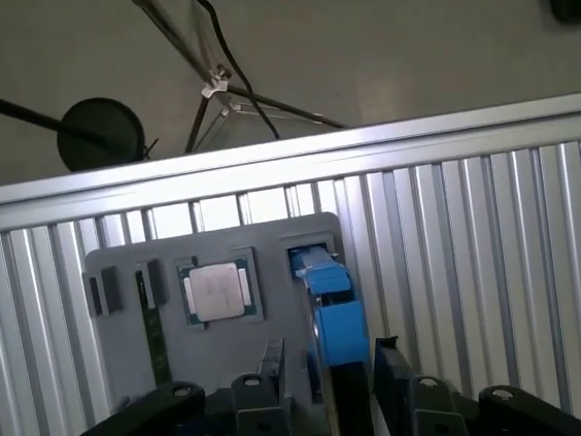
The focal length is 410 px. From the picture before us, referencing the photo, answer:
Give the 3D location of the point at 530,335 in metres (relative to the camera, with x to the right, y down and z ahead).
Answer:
(0.197, 0.097, 0.328)

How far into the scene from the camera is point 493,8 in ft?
3.73

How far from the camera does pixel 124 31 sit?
3.759 feet

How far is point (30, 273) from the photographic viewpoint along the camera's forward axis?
0.33 metres

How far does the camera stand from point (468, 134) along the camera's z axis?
334 millimetres

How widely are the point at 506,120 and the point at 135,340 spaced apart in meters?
0.35

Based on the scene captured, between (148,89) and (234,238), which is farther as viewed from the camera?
(148,89)

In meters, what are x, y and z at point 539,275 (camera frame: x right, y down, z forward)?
(0.205, 0.047, 0.330)

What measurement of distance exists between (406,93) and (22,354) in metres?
1.07

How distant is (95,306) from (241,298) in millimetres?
110

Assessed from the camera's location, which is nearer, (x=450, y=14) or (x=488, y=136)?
(x=488, y=136)

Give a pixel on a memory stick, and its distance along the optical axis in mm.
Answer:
(154,325), 322 mm

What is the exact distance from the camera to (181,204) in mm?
336

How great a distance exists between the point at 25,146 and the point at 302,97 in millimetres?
780

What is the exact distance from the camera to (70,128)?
1000mm

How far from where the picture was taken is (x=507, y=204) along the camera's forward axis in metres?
0.33

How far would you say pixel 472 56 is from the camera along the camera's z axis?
113.2 centimetres
